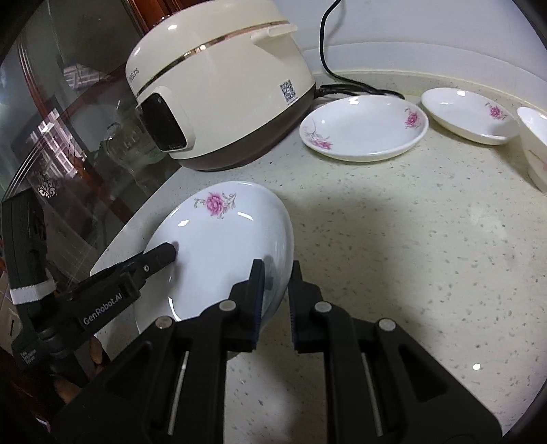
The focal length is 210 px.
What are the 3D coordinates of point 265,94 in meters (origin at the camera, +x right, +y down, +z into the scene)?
(-0.014, -0.138, 0.208)

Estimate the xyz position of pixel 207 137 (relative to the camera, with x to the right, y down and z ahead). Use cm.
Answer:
(-7.9, -8.8, 21.2)

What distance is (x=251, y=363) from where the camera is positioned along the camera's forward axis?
0.347 ft

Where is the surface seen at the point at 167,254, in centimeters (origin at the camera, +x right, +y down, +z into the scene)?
(-9.5, 3.3, 16.0)

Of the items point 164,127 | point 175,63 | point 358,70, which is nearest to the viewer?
point 175,63

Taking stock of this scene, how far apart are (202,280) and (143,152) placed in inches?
19.94

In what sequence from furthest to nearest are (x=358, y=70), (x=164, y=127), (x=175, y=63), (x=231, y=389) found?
(x=358, y=70) → (x=164, y=127) → (x=175, y=63) → (x=231, y=389)

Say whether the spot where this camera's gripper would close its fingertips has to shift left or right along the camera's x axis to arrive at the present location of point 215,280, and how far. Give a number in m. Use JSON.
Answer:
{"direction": "left", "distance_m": 0.050}

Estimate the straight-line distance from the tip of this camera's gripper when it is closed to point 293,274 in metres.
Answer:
0.03

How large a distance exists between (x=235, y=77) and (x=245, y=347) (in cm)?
22.9

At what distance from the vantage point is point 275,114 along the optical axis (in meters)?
0.23

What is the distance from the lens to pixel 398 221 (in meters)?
0.13

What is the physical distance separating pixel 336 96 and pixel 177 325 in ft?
1.29

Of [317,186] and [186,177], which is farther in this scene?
[186,177]

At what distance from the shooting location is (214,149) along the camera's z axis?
0.23m

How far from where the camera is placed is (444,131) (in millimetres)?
172

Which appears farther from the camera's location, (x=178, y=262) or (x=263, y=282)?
(x=178, y=262)

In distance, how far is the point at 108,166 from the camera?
39.0 centimetres

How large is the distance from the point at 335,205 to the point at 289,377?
132mm

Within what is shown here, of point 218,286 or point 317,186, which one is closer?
point 218,286

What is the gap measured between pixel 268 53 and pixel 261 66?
22mm

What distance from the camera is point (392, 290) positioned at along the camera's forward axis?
0.11m

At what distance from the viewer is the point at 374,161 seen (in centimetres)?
18.3

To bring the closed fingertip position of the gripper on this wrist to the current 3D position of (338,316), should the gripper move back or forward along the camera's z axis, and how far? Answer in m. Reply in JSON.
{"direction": "back", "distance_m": 0.059}

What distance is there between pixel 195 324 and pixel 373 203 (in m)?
0.15

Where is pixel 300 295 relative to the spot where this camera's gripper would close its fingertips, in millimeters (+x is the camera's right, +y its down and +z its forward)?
(9, -2, -43)

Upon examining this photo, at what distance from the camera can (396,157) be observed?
17.6cm
